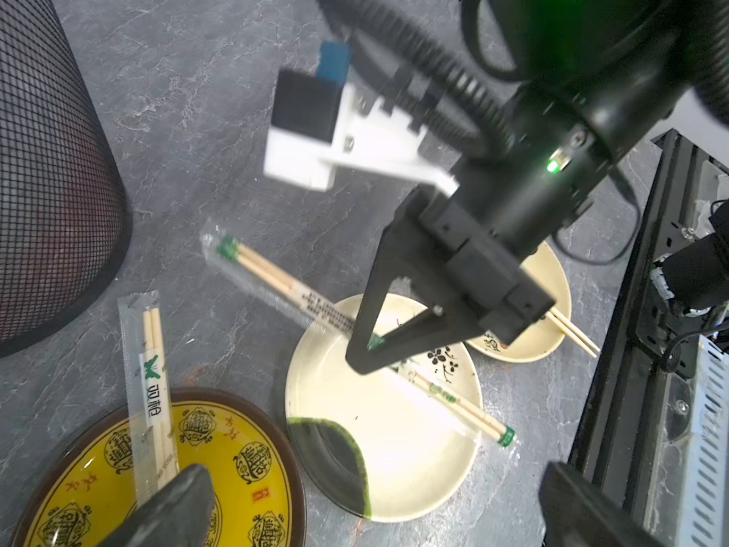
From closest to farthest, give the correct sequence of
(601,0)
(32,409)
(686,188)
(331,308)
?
1. (601,0)
2. (331,308)
3. (32,409)
4. (686,188)

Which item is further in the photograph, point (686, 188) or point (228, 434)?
point (686, 188)

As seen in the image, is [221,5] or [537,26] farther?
[221,5]

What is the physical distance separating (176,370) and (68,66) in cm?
17.9

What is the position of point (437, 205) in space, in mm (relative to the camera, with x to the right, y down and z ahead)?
(29, -25, 140)

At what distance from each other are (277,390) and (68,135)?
0.619ft

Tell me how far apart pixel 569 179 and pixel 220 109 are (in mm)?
336

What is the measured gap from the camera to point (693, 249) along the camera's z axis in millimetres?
360

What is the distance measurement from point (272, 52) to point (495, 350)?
388 mm

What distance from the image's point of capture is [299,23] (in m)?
0.45

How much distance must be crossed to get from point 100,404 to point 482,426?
0.808ft

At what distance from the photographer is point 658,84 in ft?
0.42

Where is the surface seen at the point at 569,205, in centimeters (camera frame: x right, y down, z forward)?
(8.9, -2.8, 15.3)

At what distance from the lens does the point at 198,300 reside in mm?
278

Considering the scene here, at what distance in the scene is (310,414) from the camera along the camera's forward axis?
0.25 metres

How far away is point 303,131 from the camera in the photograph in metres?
0.16

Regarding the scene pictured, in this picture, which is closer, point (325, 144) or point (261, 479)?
point (325, 144)

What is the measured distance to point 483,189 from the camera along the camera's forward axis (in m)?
0.16

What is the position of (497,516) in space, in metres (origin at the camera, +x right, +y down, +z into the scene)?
(0.099, 0.169, 0.260)

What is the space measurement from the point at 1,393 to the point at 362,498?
9.21 inches

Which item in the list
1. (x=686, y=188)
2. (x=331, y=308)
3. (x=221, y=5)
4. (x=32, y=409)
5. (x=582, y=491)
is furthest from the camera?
(x=686, y=188)

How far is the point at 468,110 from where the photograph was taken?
112 millimetres

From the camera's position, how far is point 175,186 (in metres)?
0.32
